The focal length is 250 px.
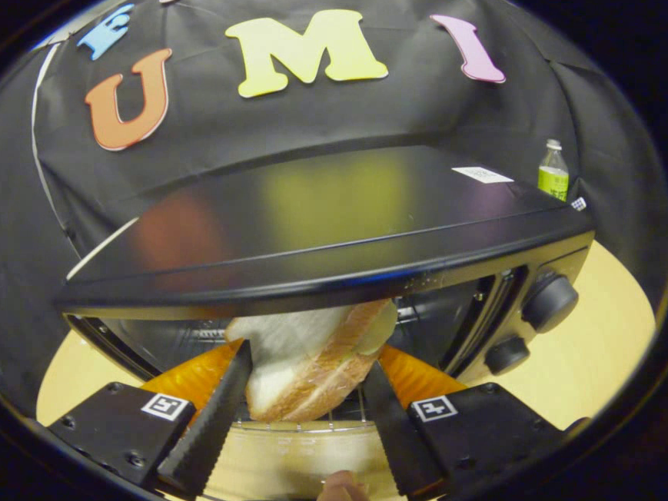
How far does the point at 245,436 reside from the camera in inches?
6.45

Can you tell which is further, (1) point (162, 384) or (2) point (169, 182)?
(2) point (169, 182)

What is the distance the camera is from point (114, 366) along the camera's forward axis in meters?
0.222

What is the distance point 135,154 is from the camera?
1.408ft

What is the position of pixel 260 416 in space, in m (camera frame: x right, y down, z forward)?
(-0.038, 0.106, 0.106)

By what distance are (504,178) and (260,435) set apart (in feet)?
1.055

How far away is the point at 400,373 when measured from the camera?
0.103 m

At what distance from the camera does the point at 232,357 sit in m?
0.115

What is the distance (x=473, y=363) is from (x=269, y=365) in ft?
0.492

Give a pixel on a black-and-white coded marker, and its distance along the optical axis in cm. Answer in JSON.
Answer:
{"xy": [165, 406], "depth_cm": 5.5}

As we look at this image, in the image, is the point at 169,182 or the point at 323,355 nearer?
the point at 323,355

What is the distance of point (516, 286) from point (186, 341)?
28.0 centimetres

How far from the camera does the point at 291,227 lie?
0.394 ft

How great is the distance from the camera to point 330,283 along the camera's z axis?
85 mm

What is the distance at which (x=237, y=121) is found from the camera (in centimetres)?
44.9

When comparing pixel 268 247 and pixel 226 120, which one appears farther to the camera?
pixel 226 120

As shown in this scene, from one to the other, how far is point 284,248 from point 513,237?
0.327 ft

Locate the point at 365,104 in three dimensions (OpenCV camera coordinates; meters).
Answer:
(0.077, -0.361, 0.458)
